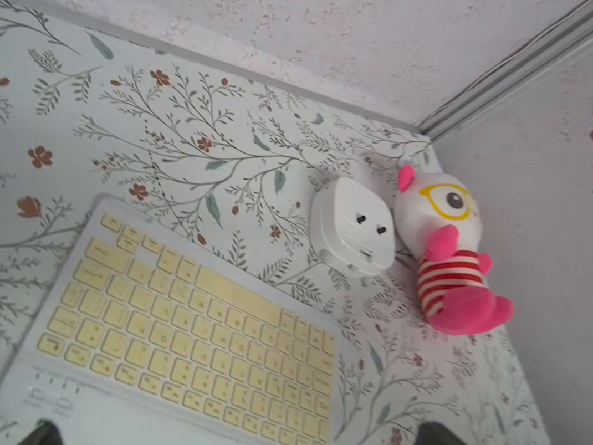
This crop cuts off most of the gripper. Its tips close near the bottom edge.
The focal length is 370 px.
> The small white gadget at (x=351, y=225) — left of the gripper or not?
No.
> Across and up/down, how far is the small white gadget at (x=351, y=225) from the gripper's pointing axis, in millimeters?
Shift 96 millimeters to the right and 71 millimeters down.
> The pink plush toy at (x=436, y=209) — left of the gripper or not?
No.
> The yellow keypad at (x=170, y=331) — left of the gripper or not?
Yes.
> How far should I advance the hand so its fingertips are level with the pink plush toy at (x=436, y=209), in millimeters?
332 millimeters in the pointing direction.
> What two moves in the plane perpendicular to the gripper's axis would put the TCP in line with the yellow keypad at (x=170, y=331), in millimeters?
The alignment correction needed for the yellow keypad at (x=170, y=331) in the end effector's frame is 59 millimeters to the left and 91 millimeters down.
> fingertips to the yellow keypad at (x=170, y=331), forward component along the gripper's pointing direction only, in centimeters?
That'd be 14.5 centimeters.
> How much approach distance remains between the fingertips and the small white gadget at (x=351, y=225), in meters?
Roughly 0.266 meters.
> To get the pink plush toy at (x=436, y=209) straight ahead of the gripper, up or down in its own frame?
To aim directly at the pink plush toy at (x=436, y=209), the end effector must shift, in its own frame, down.
